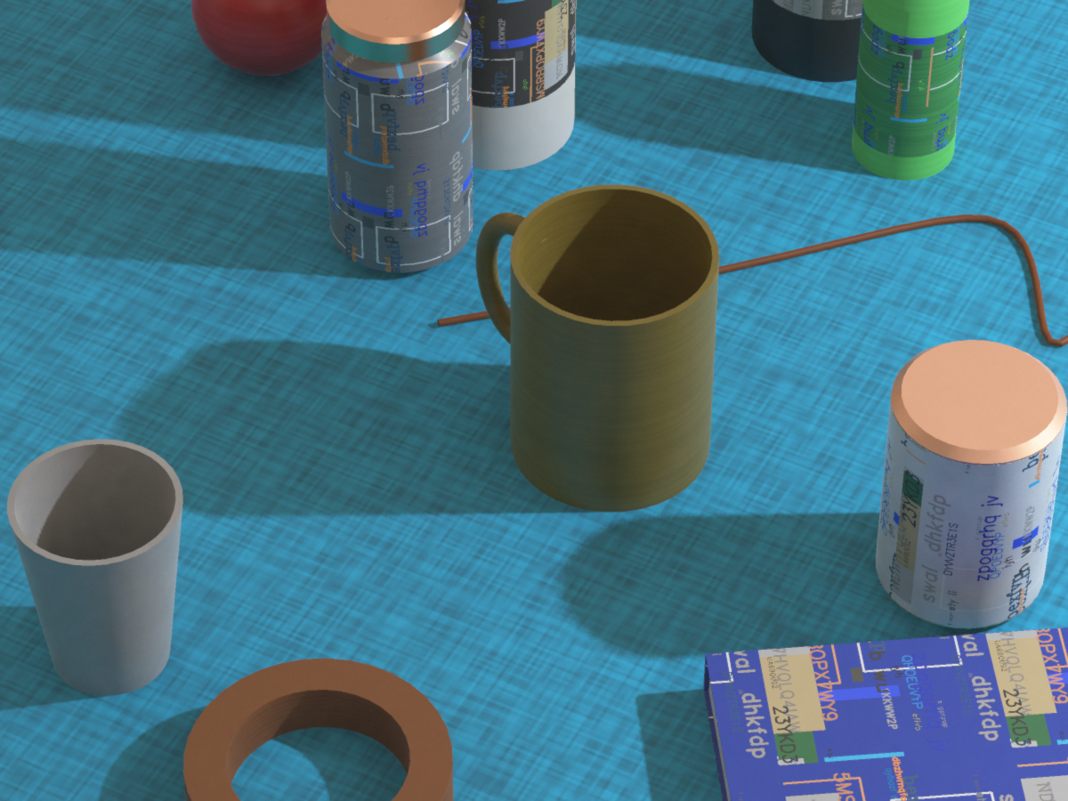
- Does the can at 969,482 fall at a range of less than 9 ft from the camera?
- Yes.
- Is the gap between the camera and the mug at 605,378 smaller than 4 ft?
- No.
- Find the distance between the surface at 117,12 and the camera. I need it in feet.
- 6.7 ft.
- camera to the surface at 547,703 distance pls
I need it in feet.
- 5.6 ft.
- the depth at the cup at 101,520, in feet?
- 5.6 ft.
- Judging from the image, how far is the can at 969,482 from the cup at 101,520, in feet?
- 1.2 ft.
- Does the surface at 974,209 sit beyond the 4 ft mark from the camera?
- Yes.
